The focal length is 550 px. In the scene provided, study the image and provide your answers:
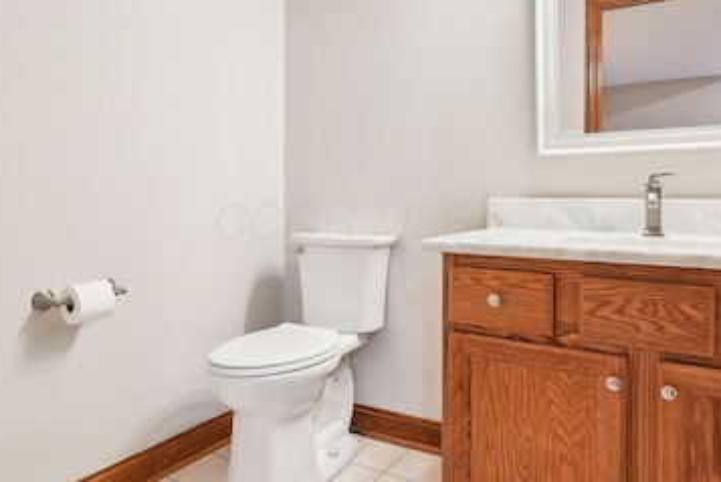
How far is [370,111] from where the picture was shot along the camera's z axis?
2.18 metres

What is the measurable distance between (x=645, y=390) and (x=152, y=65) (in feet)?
5.66

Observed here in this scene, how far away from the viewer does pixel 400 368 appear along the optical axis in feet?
7.14

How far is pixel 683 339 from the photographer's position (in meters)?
1.21

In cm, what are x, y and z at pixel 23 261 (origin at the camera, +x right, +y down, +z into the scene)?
(-94, 5, 151)

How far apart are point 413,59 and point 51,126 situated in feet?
4.15

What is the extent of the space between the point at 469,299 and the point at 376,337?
82 centimetres

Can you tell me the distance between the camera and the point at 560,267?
1.34 m

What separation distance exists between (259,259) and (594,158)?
1.35 m

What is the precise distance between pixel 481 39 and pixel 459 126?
1.02ft

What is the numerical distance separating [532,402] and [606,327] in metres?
0.26

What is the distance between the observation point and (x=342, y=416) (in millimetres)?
2127

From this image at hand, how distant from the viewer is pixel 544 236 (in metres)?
1.62

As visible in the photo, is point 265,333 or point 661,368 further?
point 265,333

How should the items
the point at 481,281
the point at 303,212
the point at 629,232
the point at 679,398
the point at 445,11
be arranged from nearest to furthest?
1. the point at 679,398
2. the point at 481,281
3. the point at 629,232
4. the point at 445,11
5. the point at 303,212

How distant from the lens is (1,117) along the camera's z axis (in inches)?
56.9

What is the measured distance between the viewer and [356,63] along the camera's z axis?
220 cm

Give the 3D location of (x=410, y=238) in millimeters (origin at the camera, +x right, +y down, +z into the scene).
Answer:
(190, -11, 2131)

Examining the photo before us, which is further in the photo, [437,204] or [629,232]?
[437,204]

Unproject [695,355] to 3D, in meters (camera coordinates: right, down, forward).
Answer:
(0.70, 0.24, 1.20)

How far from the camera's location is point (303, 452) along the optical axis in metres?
1.80

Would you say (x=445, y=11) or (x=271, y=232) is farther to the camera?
(x=271, y=232)

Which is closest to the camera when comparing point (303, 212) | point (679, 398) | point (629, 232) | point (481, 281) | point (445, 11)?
point (679, 398)
